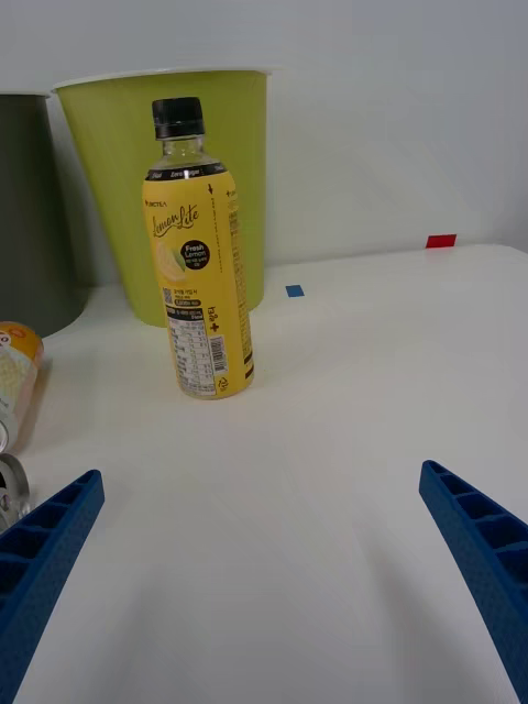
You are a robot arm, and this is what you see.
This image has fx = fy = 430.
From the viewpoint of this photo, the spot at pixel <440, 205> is 60.4 cm away.
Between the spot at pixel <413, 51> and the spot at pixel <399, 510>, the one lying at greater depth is the spot at pixel <413, 51>.
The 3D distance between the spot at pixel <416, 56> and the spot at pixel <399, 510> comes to 52.2 cm.
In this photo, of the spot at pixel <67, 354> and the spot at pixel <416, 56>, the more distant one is the spot at pixel <416, 56>.
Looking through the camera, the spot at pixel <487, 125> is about 55.6 cm away.
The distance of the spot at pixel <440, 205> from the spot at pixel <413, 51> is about 19.4 cm.
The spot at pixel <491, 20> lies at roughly 49.5 cm from the camera.
